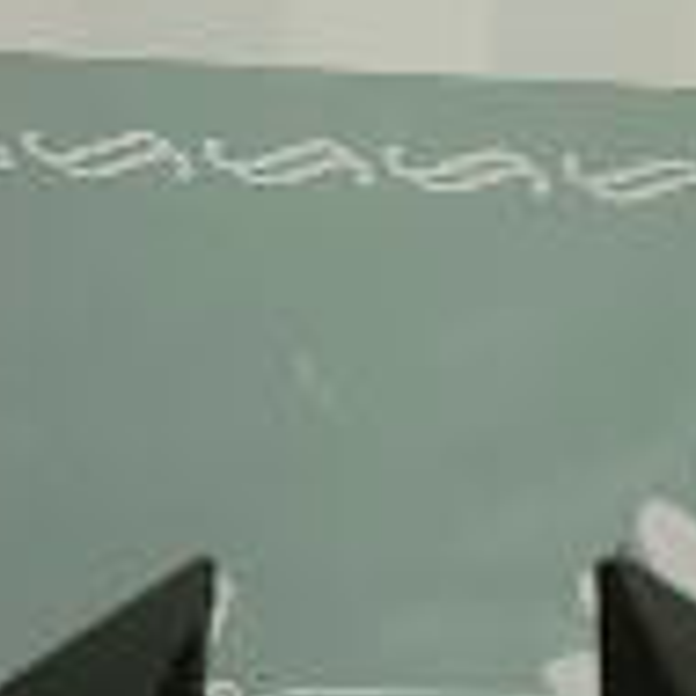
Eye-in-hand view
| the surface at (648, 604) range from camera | 17.9 centimeters. |
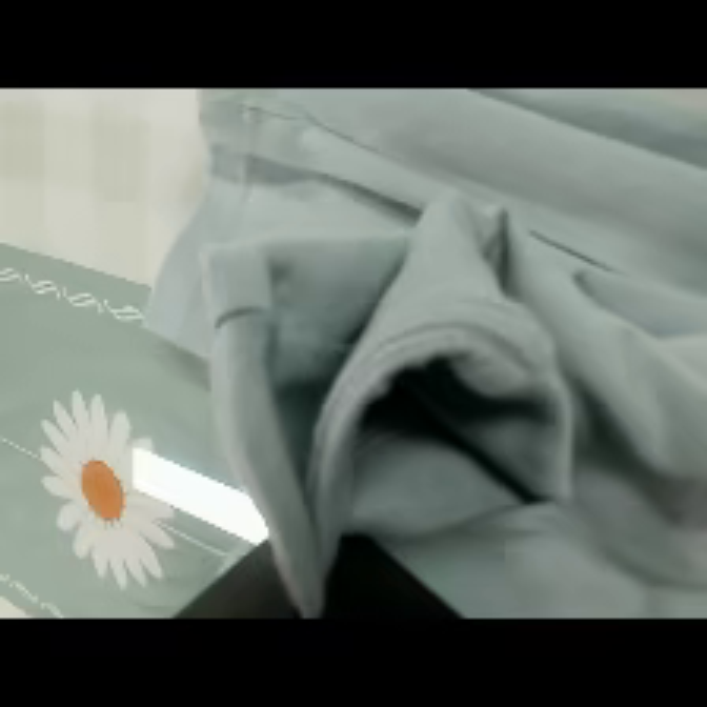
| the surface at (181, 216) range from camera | 35.8 centimeters. |
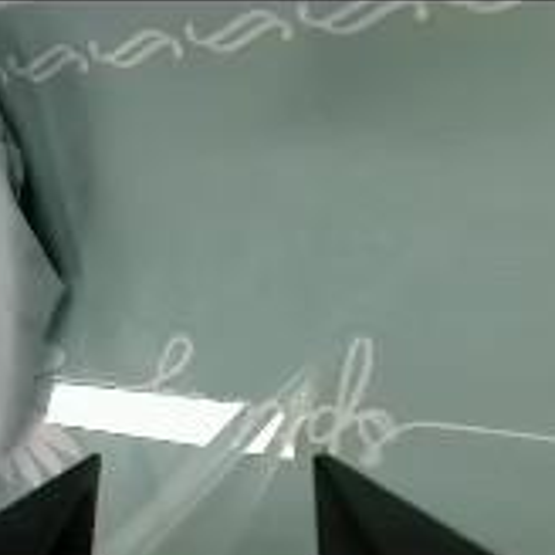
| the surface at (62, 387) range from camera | 29.8 centimeters. |
